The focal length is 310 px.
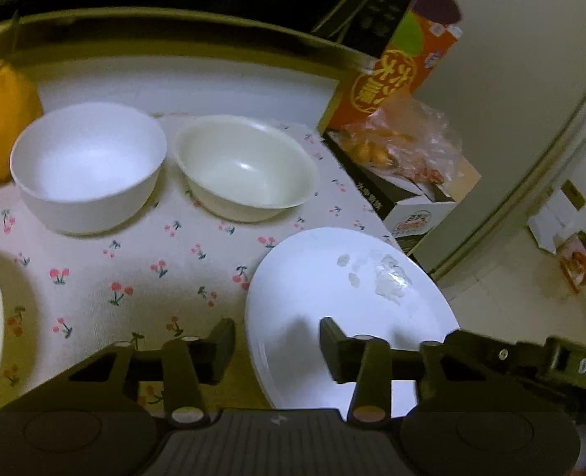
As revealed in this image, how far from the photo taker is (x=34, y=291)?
0.133 m

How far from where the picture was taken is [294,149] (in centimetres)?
26.2

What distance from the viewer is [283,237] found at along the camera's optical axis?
0.244 meters

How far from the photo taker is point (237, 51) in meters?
0.289

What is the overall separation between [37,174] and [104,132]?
0.062 meters

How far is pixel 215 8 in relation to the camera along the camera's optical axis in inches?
7.85

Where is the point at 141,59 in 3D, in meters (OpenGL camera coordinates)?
(-0.148, 0.181, -0.242)

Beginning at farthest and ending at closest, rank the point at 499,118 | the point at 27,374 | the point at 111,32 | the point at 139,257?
the point at 499,118
the point at 111,32
the point at 139,257
the point at 27,374

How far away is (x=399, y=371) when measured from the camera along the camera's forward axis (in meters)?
0.088

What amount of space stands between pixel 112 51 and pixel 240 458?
0.325 metres

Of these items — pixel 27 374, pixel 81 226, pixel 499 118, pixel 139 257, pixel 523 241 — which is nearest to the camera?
pixel 27 374

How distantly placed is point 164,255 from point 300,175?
4.97 inches

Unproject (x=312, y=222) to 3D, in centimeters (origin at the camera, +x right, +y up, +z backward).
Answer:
(1.7, 1.4, -26.9)

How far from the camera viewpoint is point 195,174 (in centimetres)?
24.0

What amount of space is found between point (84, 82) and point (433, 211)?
0.652 meters

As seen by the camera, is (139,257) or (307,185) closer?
(139,257)

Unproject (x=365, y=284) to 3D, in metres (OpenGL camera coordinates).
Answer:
(0.058, -0.036, -0.237)

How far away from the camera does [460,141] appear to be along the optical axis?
1.806 feet

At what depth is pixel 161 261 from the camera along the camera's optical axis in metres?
0.185

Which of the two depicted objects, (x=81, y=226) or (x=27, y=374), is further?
(x=81, y=226)

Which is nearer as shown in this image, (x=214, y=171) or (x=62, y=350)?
(x=62, y=350)

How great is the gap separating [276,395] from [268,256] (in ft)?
0.274

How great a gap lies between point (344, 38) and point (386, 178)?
12.56 inches
